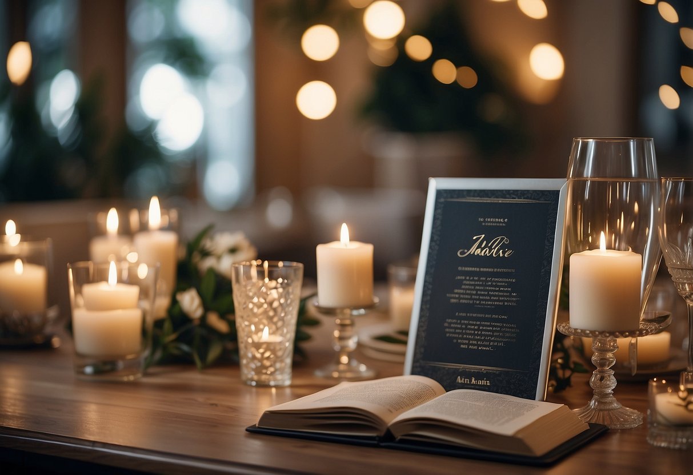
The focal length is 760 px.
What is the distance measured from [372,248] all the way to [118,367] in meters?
0.46

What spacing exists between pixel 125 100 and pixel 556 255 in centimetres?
586

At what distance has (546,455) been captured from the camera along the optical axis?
819mm

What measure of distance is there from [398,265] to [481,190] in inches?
22.3

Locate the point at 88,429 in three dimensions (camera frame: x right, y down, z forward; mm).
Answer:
(-329, 244, 963)

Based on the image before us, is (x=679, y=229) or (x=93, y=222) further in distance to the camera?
(x=93, y=222)

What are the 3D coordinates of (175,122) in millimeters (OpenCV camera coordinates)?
(-1488, -1002, 6590)

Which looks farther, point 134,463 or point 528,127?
point 528,127

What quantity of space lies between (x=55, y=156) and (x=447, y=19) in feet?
11.0

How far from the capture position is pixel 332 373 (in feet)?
4.05

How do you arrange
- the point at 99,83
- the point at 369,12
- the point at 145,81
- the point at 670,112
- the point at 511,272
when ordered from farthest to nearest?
the point at 145,81, the point at 670,112, the point at 99,83, the point at 369,12, the point at 511,272

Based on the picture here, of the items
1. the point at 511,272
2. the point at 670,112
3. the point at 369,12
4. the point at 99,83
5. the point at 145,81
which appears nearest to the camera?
the point at 511,272

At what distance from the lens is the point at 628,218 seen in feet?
3.21

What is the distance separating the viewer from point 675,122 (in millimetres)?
5383

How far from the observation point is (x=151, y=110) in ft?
21.0

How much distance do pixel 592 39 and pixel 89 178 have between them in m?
3.82

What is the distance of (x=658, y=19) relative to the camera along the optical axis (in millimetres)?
5480

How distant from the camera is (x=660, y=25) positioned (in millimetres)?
5488

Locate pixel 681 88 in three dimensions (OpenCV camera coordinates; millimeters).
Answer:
(2324, -1037, 5254)

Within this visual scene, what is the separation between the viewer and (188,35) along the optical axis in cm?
660

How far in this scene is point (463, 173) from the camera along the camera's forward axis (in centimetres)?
610

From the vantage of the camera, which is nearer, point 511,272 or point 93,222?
point 511,272

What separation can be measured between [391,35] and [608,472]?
1.98 m
